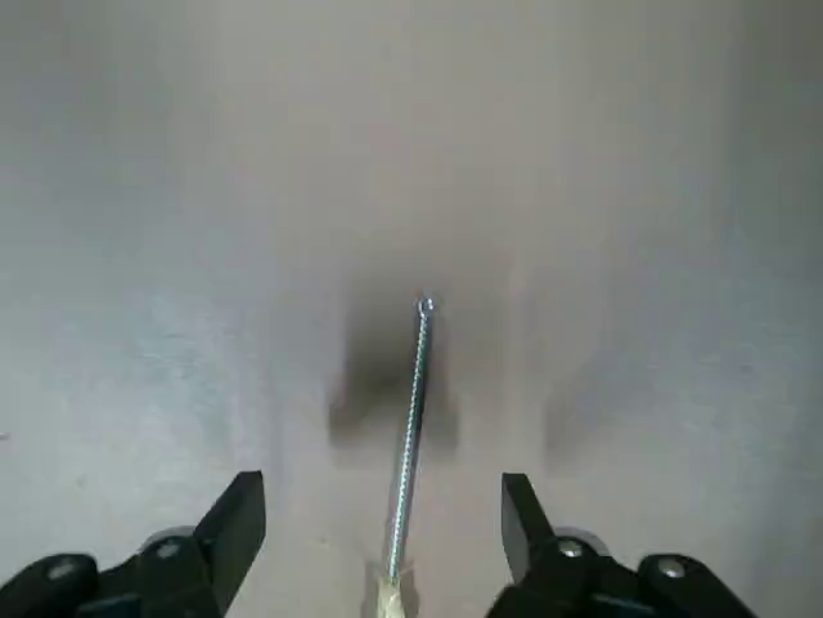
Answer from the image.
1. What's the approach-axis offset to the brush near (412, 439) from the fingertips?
Looks like 2.2cm.
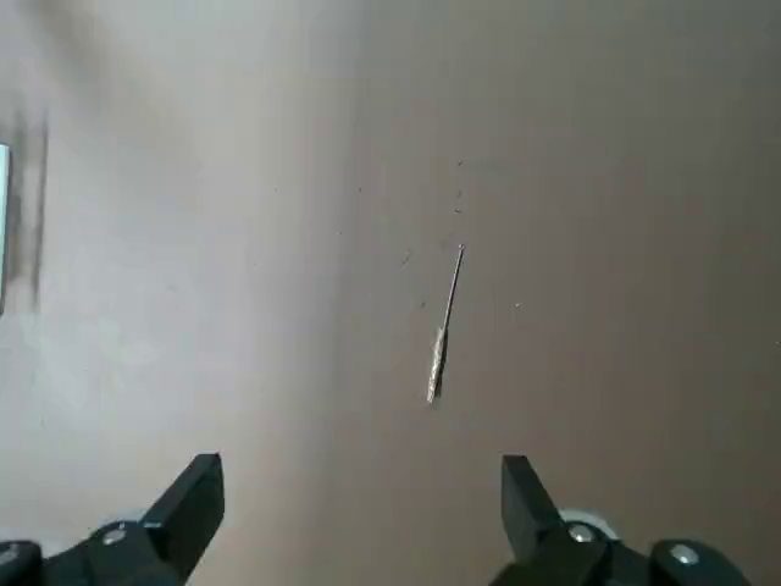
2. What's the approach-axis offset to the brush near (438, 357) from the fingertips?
Looks like 42.2cm.
